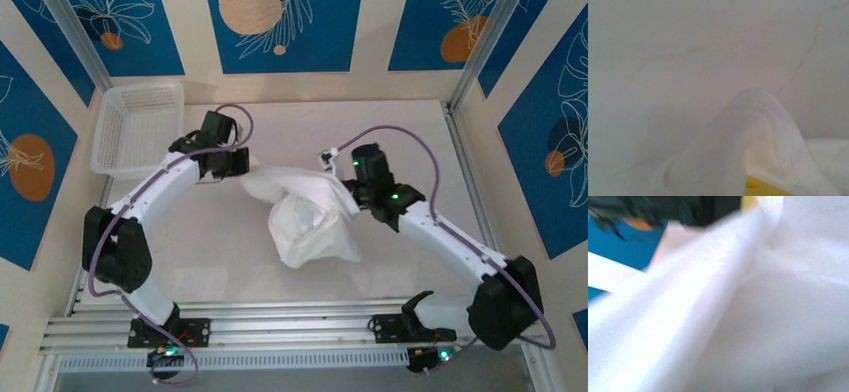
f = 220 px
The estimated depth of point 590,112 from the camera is 21.4cm.
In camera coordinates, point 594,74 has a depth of 21.8cm.
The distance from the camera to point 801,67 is 27.6cm.
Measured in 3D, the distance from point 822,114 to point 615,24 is 26.2cm.
